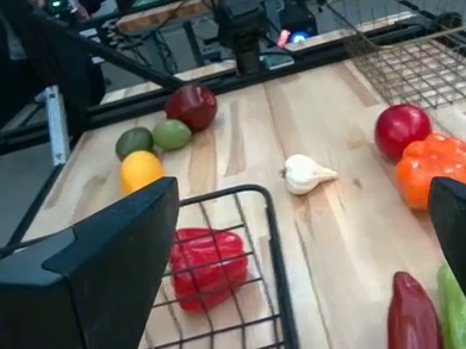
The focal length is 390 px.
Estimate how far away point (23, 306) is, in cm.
4.9
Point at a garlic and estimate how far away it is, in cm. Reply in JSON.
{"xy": [304, 174], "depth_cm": 44.5}
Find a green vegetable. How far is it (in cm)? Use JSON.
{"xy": [172, 134], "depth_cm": 60.1}
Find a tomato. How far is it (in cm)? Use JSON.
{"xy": [404, 126], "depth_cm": 44.5}
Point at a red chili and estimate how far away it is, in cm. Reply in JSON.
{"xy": [412, 318], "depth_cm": 27.4}
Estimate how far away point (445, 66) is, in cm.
65.2
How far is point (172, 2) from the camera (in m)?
1.706
